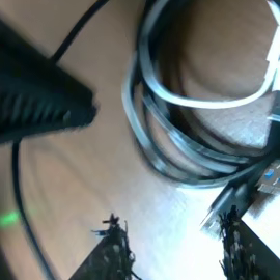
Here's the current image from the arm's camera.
Input: Estimate the distance from the camera to the coil at (232, 79). Use a full sentence.
Output: The image puts the coil at (232, 79) at a depth of 176 mm.
Input: How far into the scene is point (179, 126), counting from the camera? Tell me briefly.
Output: Point (179, 126) sits 204 mm from the camera.
Input: distance from camera to point (8, 240)? Use a full sentence.
Output: The distance from the camera to point (8, 240) comes out to 390 mm.
Input: Point (0, 276) from the coil at (232, 79), distance? Use a full sentence.
Output: The segment joining point (0, 276) and the coil at (232, 79) has a length of 358 mm.
Input: does point (24, 145) sit closer to the lens than point (0, 276) does
Output: Yes
